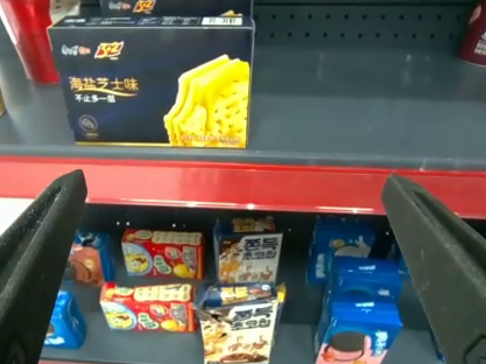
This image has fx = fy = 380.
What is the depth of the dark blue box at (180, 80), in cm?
32.2
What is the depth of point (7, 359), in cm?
7.5
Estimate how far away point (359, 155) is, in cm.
33.3
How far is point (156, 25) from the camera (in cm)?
29.4
